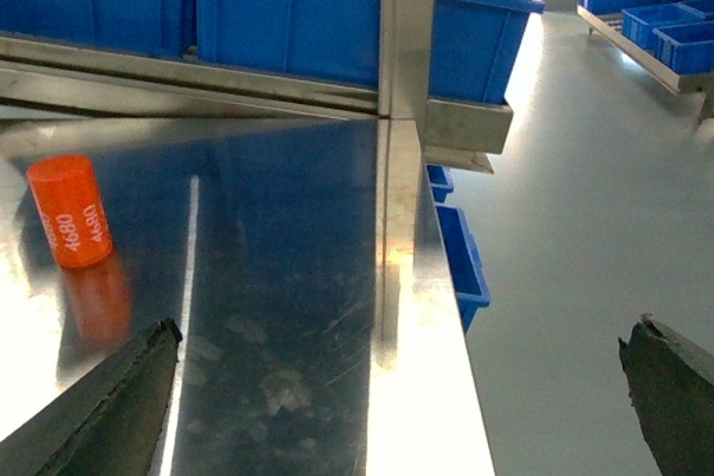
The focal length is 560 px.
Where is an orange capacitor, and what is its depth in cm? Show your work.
Pixel: (63, 181)
Opposite edges: (56, 157), (85, 266)
Size in pixels = √((85 - 56)² + (266 - 157)²) = 113 px
Physical size ≈ 9.1 cm
Distance = focal length · physical size / size in pixels = 560 · 9.1 / 113 = 45.1 cm
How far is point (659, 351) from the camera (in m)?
0.087
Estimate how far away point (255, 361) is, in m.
0.371
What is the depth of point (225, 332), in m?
0.395
